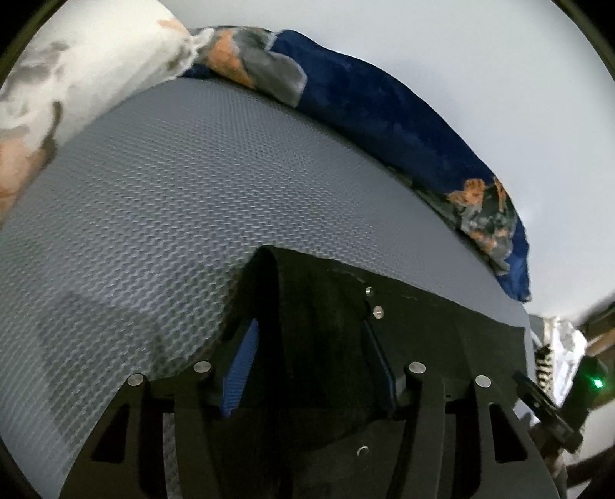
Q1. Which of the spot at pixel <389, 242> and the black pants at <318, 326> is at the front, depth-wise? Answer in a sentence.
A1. Between the spot at pixel <389, 242> and the black pants at <318, 326>, the one more in the foreground is the black pants at <318, 326>.

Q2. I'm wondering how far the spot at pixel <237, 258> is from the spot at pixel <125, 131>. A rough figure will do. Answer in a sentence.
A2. The segment joining the spot at pixel <125, 131> and the spot at pixel <237, 258> has a length of 17 cm.

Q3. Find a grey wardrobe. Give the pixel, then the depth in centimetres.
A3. I don't see the grey wardrobe anywhere in the frame.

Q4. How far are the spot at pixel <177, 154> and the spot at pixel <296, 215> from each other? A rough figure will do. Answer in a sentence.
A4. The distance separating the spot at pixel <177, 154> and the spot at pixel <296, 215> is roughly 12 cm.

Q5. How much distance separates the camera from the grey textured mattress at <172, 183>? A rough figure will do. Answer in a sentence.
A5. From where the picture was taken, the grey textured mattress at <172, 183> is about 15 cm away.

